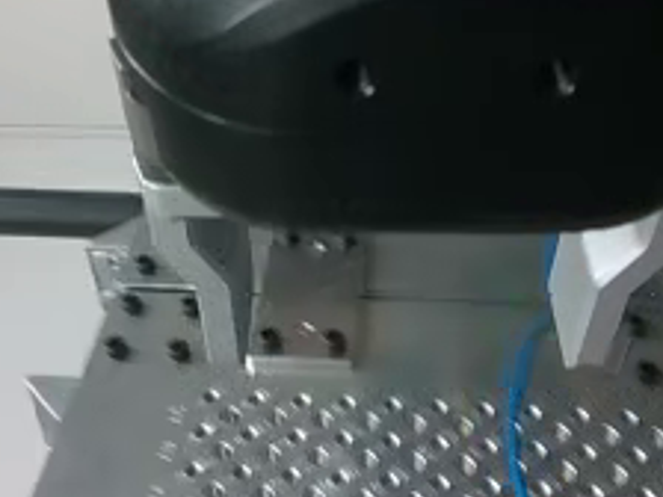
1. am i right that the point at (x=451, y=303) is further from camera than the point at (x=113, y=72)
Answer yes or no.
no
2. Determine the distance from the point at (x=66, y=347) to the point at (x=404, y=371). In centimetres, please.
110.9 centimeters
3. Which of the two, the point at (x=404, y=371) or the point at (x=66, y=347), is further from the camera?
the point at (x=66, y=347)
